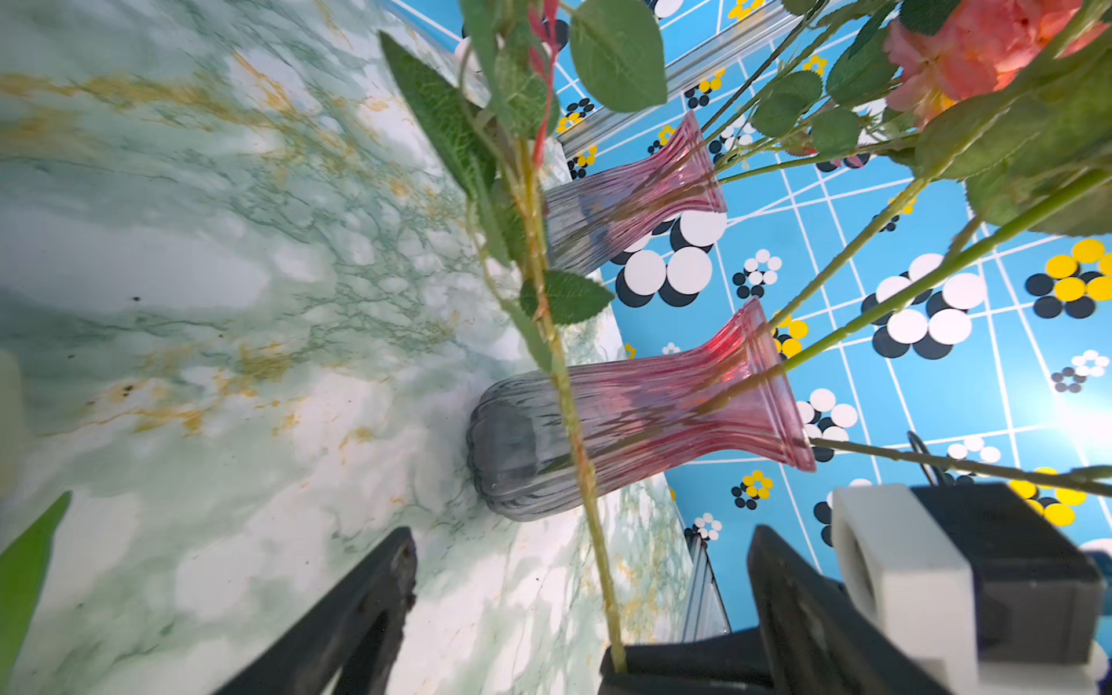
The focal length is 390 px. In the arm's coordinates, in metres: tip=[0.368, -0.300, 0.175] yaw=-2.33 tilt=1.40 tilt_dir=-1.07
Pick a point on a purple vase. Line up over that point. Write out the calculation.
Purple vase: at (639, 399)
Spot straight below the gripper: (230, 611)
Offset right in the picture ≈ 0.115 m
Offset up in the picture ≈ 0.111 m
Picture right, in the arm's axes = (cos(yaw), sin(yaw)) = (cos(-2.33), sin(-2.33)) = (-0.688, -0.725)
Picture up, in the arm's axes = (-sin(yaw), cos(yaw)) = (0.725, -0.688)
Move = offset right * picture right + offset up * picture up = 0.115 * (-0.688, -0.725) + 0.111 * (0.725, -0.688) = (0.001, -0.160) m
Goal = tip + move = (0.368, -0.300) + (0.001, -0.160) = (0.369, -0.460) m
Length of the move = sqrt(0.001^2 + (-0.160)^2) = 0.160 m
Lined up before the move (within 0.02 m)? 0.160 >= 0.02, so no
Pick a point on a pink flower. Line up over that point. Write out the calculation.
Pink flower: at (959, 63)
Spot straight below the gripper: (230, 611)
Offset right in the picture ≈ 0.071 m
Offset up in the picture ≈ 0.212 m
Picture right, in the arm's axes = (cos(yaw), sin(yaw)) = (cos(-2.33), sin(-2.33)) = (-0.688, -0.725)
Picture up, in the arm's axes = (-sin(yaw), cos(yaw)) = (0.725, -0.688)
Move = offset right * picture right + offset up * picture up = 0.071 * (-0.688, -0.725) + 0.212 * (0.725, -0.688) = (0.105, -0.197) m
Goal = tip + move = (0.368, -0.300) + (0.105, -0.197) = (0.473, -0.497) m
Length of the move = sqrt(0.105^2 + (-0.197)^2) = 0.223 m
Lined up before the move (within 0.02 m)? 0.223 >= 0.02, so no
